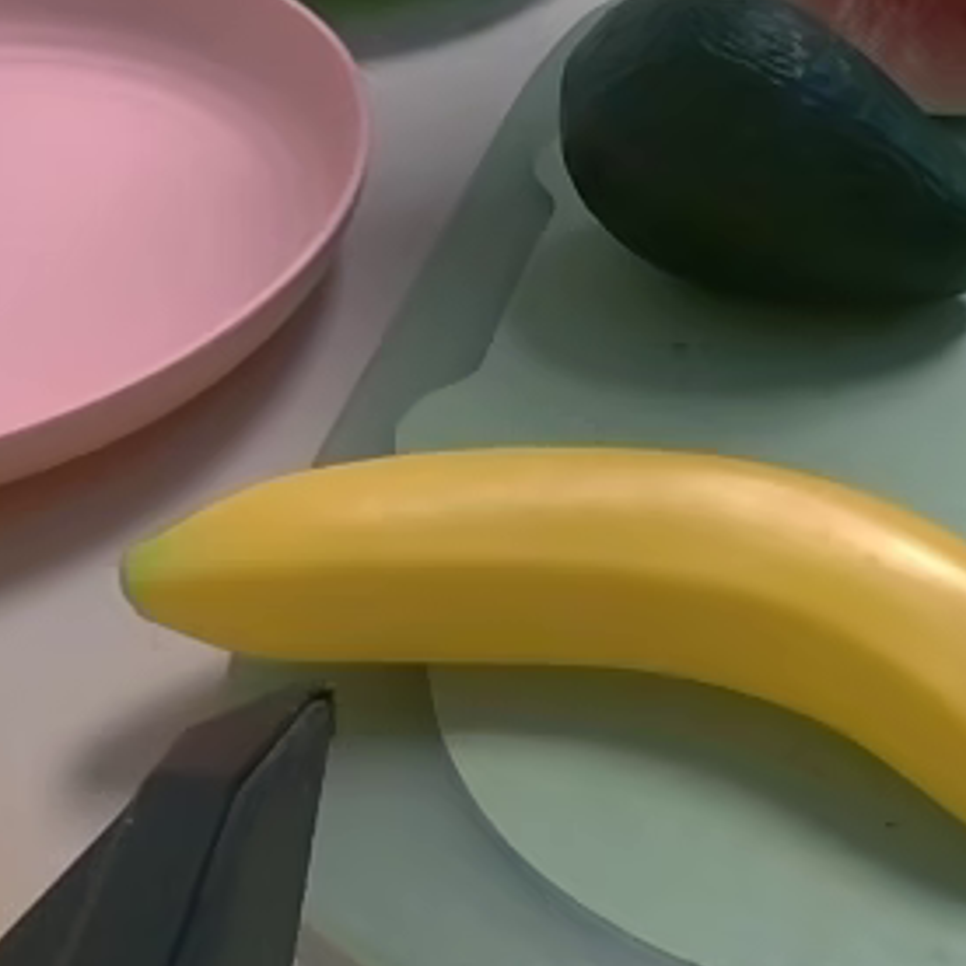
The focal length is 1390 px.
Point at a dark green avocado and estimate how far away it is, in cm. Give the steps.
Position in the image: (740, 145)
Opposite edges: (588, 32), (941, 297)
Span in the image = sqrt((941 - 588)^2 + (297 - 32)^2) = 441 px
Real span: about 8.9 cm
Distance from the camera = focal length * real span / span in the image = 1390 * 8.9 / 441 = 28.1 cm
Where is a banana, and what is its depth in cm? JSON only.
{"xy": [789, 589], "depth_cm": 20.4}
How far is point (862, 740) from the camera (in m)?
0.208
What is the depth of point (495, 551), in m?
0.206
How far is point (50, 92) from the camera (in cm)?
33.3
